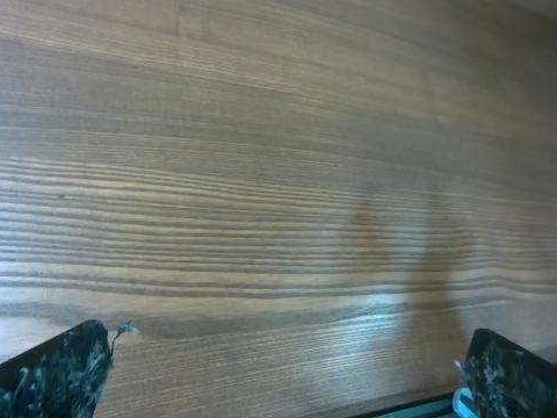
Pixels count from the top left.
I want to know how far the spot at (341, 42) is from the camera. Somewhere near 530 mm.
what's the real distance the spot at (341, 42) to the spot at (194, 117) They're about 267 mm apart.
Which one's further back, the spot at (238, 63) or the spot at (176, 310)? My answer is the spot at (238, 63).
